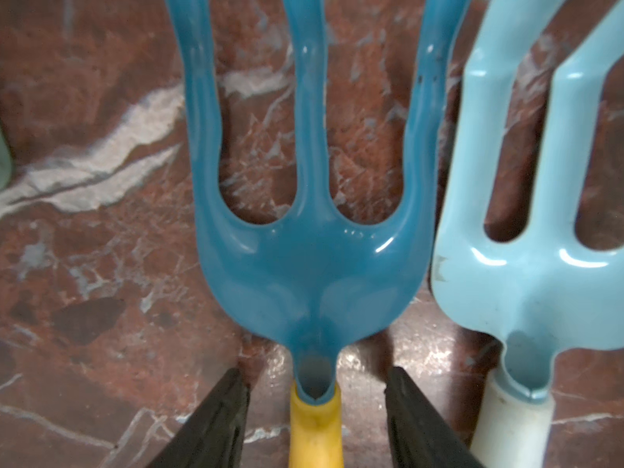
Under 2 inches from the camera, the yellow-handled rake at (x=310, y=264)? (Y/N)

N.

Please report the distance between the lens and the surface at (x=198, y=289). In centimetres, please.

Approximately 9.1 centimetres.

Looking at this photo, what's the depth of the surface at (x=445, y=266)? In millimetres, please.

Its depth is about 84 millimetres.

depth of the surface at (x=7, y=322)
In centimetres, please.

9.5 centimetres.

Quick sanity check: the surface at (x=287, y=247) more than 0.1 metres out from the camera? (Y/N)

N.

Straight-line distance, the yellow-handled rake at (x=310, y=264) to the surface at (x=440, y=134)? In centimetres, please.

They're about 5.2 centimetres apart.

